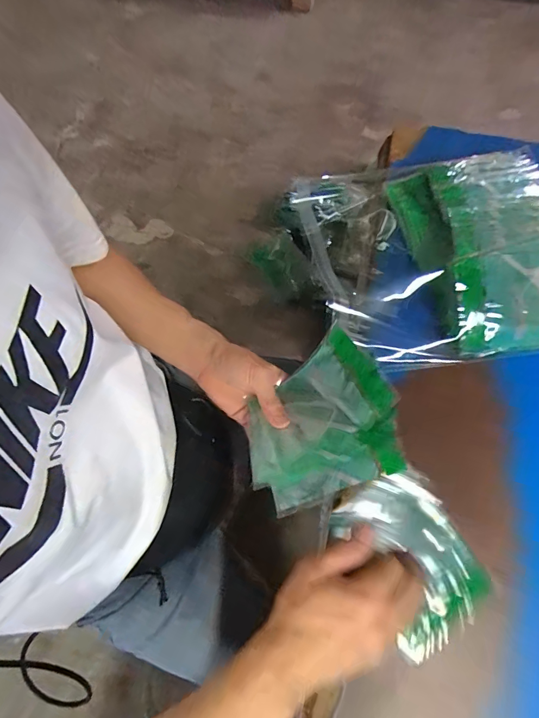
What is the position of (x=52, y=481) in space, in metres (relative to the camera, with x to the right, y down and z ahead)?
(-0.169, 0.096, 0.304)

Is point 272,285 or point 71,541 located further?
point 272,285

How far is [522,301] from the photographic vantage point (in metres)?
0.421

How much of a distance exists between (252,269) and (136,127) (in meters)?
0.938

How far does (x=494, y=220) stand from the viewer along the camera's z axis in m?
0.436

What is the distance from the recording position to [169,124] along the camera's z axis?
1.716m

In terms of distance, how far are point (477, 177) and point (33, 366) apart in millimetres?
496

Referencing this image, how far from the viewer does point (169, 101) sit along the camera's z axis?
5.567ft

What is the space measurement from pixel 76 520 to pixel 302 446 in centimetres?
21.3

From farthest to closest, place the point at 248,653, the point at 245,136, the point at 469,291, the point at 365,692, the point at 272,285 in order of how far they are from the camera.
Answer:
the point at 245,136 > the point at 272,285 > the point at 469,291 > the point at 365,692 > the point at 248,653

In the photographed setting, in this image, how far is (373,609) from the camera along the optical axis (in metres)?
0.301

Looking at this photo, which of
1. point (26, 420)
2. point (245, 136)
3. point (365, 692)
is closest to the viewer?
point (26, 420)

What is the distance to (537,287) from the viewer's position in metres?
0.421

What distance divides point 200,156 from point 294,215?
0.604m

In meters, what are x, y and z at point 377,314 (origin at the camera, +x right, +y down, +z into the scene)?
(0.123, -0.051, 0.443)

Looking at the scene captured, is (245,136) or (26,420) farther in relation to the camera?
(245,136)

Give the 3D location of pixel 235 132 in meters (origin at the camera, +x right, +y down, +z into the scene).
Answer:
(-0.142, -0.951, 1.634)

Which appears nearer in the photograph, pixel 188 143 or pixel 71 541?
pixel 71 541

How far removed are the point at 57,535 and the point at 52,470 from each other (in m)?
0.061

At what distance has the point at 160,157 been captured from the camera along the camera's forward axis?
1634mm

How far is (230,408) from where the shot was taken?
0.445 metres

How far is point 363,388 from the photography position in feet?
1.215

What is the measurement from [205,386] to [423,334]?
0.253m
